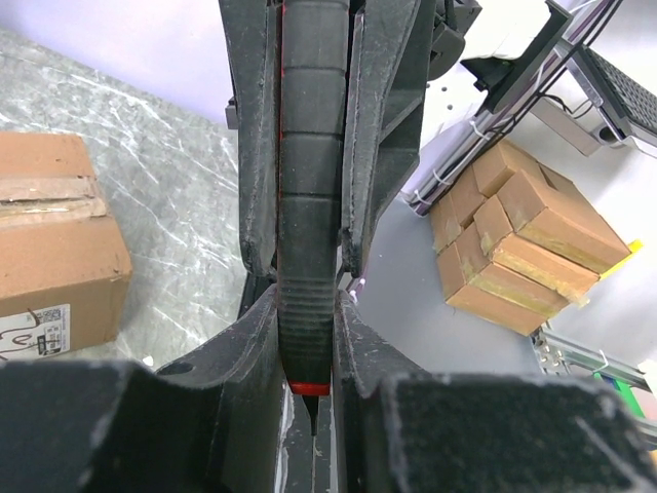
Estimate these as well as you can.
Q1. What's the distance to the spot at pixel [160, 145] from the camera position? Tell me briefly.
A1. 0.566 meters.

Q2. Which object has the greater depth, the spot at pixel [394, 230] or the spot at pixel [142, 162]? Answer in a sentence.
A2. The spot at pixel [394, 230] is deeper.

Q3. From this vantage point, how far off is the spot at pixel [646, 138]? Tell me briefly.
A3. Approximately 0.463 meters.

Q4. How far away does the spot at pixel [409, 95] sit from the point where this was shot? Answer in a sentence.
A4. Its depth is about 0.138 meters.

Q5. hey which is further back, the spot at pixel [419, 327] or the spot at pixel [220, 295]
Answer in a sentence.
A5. The spot at pixel [419, 327] lies farther out.

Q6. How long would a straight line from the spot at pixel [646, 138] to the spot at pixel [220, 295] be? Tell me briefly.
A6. Looks like 0.526 meters.

